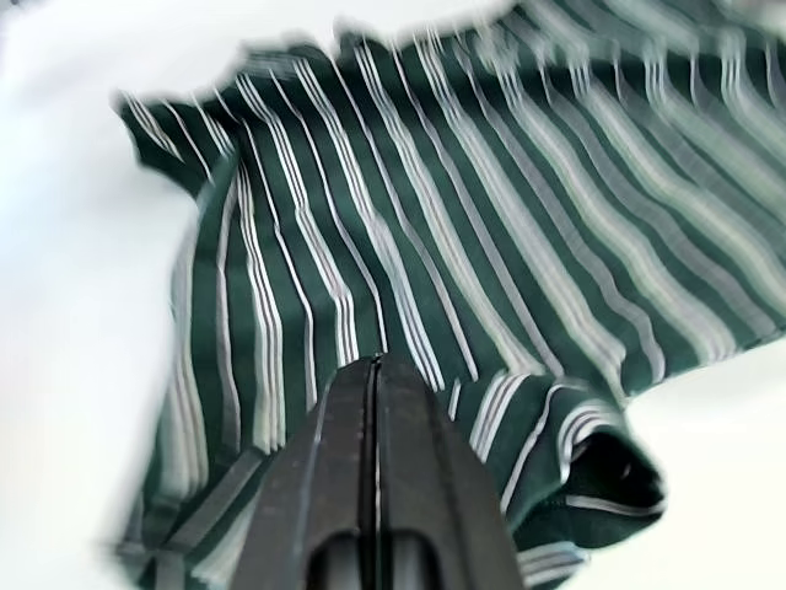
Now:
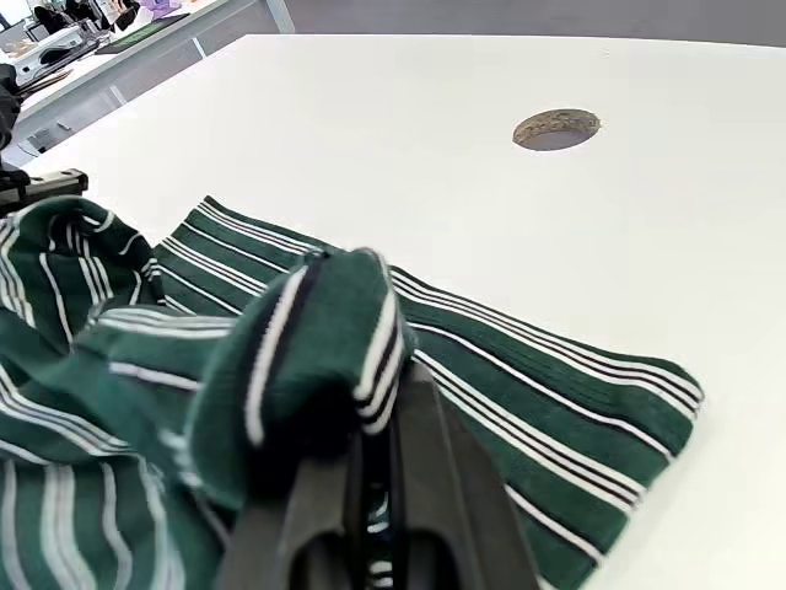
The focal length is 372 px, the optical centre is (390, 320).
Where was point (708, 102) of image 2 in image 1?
out of view
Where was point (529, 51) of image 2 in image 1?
out of view
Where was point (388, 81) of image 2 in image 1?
out of view
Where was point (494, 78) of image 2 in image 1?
out of view
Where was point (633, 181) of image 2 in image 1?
out of view
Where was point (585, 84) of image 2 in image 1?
out of view
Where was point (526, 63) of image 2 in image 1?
out of view
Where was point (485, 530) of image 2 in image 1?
on the gripper
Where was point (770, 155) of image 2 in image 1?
out of view
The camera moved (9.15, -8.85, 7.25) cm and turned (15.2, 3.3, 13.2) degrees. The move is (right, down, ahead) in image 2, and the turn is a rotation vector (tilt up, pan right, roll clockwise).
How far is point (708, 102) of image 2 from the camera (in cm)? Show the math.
Same point in image 1: out of view, so can't triangulate
Depth ≈ 26.2 cm
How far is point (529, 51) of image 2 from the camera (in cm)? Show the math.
Same point in image 1: out of view, so can't triangulate
Depth ≈ 37.4 cm
